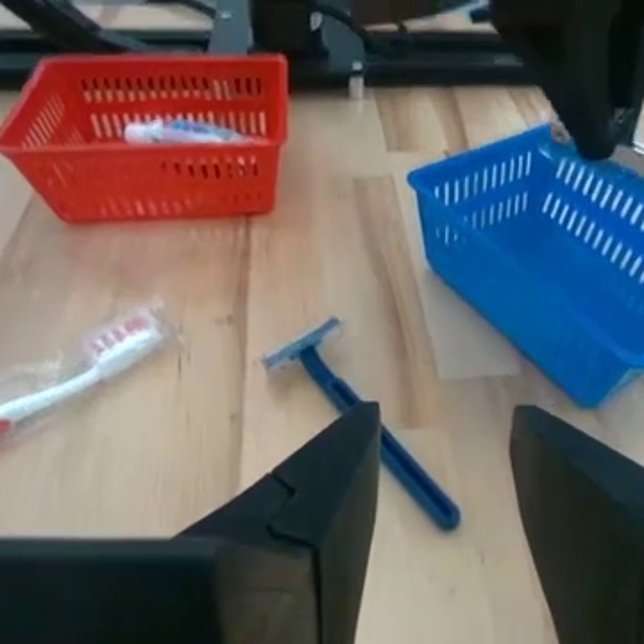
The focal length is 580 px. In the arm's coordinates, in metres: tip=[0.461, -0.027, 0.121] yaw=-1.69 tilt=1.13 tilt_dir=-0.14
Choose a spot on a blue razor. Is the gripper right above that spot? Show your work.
Blue razor: at (403, 467)
Spot straight below the gripper: (416, 636)
Error right in the image ≈ -0.006 m
Error up in the image ≈ 0.063 m
Image right, in the arm's axes = (cos(yaw), sin(yaw)) = (cos(-1.69), sin(-1.69)) = (-0.119, -0.993)
Image up, in the arm's axes = (-sin(yaw), cos(yaw)) = (0.993, -0.119)
Move = error right × image right + error up × image up = -0.006 × (-0.119, -0.993) + 0.063 × (0.993, -0.119) = (0.063, -0.002) m
New position = tip + move = (0.461, -0.027) + (0.063, -0.002) = (0.524, -0.029) m
Length of the move = √(0.063² + (-0.002)²) = 0.063 m
Lined up (within 0.02 m)? 0.063 ≥ 0.02, so no
